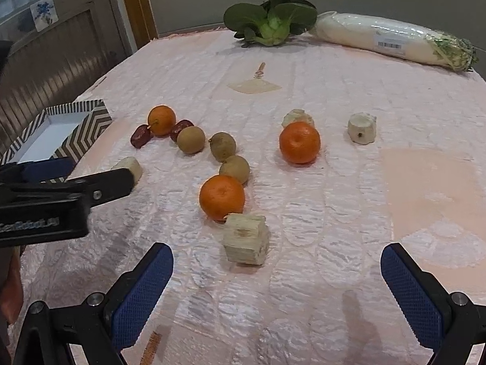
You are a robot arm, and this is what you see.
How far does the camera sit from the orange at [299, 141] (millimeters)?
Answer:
195 mm
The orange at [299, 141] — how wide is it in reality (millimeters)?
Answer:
34 mm
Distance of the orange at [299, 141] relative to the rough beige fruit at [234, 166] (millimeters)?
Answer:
55 mm
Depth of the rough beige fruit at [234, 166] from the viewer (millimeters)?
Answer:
186 mm
